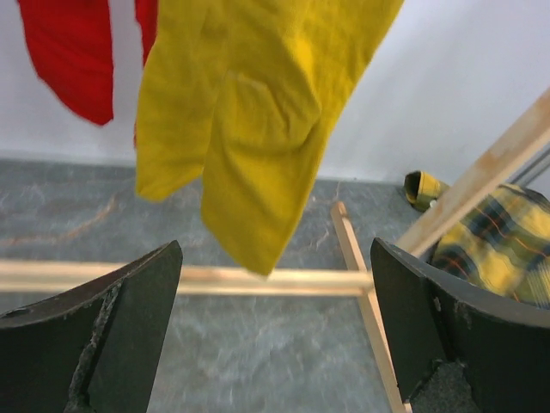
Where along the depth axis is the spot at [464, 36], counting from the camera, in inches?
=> 17.5 inches.
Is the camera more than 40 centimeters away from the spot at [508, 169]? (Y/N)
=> N
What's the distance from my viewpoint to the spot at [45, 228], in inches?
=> 13.8 inches from the camera.
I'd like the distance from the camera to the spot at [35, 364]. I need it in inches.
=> 2.4 inches.
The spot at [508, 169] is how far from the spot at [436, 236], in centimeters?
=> My estimate is 8.8 centimeters.
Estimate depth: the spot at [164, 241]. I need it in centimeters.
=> 38.6 centimeters, roughly.
